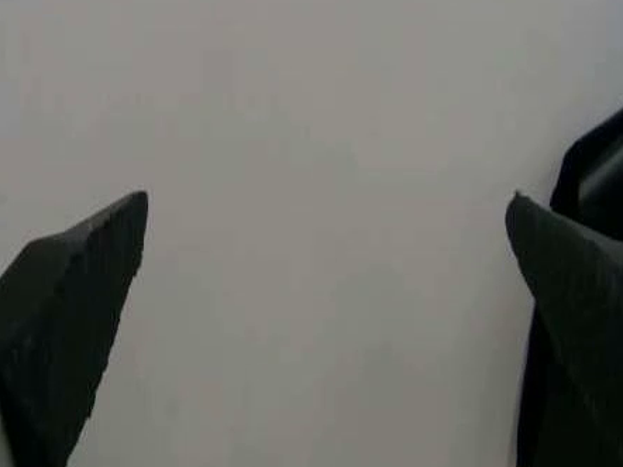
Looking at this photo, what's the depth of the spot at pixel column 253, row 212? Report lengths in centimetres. That's 47cm.
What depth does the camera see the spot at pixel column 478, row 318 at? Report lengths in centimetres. Maybe 50cm.
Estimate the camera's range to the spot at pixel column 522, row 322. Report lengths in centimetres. I'd estimate 50cm.
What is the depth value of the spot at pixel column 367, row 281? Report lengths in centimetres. Around 49cm.
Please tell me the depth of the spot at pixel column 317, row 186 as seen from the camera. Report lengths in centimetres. That's 47cm.
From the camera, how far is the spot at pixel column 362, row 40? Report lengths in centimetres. The spot at pixel column 362, row 40 sits about 43cm away.
